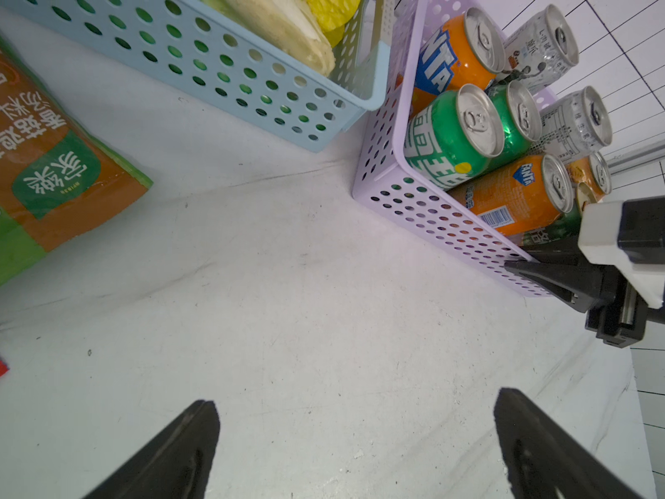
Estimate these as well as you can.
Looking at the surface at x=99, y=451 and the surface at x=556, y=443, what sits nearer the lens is the surface at x=556, y=443.
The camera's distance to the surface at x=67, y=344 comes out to 159 mm.
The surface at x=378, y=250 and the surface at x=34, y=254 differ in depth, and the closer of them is the surface at x=34, y=254.
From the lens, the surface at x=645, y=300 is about 207 mm away.
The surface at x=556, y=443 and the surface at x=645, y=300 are 233 mm apart.
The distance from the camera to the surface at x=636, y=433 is 516 mm.
